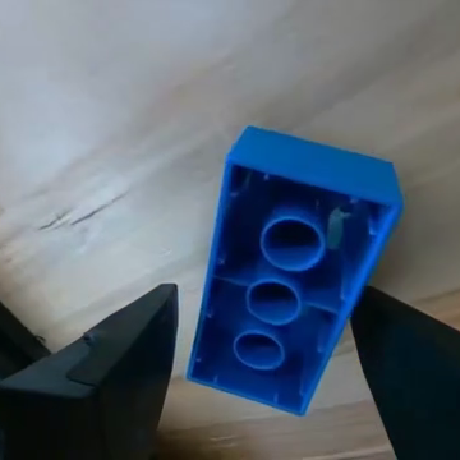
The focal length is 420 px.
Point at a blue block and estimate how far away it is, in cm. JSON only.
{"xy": [294, 288], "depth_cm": 8.9}
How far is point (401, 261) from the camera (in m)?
0.102
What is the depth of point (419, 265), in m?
0.101
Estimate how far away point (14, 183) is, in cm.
11.7
